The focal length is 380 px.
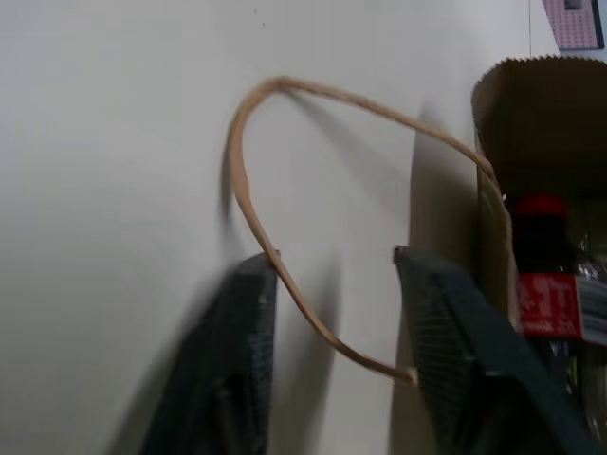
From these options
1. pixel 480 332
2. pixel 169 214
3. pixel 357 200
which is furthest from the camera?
pixel 357 200

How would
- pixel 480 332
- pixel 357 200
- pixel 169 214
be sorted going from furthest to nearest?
1. pixel 357 200
2. pixel 169 214
3. pixel 480 332

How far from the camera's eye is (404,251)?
0.094 meters

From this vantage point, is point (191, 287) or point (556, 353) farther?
point (556, 353)

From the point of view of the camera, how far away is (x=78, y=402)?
69 mm

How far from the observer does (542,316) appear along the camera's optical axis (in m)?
0.167

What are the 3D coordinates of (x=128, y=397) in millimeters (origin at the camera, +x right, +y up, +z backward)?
(-35, -34, -75)

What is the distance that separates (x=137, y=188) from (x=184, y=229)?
0.55 inches

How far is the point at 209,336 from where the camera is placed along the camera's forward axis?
0.210ft

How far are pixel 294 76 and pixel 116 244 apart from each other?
0.252 ft

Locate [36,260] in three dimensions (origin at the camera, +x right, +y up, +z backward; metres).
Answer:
(-0.048, -0.006, -0.068)

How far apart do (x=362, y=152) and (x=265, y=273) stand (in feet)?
0.282

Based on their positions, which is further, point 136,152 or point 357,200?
point 357,200

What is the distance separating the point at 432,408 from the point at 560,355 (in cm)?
12.9

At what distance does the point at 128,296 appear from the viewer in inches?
3.07

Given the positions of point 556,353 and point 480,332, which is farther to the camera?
point 556,353

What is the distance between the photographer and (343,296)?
0.123 meters

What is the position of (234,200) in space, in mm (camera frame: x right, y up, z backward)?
(-17, 7, -99)

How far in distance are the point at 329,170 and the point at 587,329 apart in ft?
0.442

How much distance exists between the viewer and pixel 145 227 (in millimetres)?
83

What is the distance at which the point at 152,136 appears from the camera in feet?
0.284

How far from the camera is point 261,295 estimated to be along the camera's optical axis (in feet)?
0.233

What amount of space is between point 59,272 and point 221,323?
0.033 meters
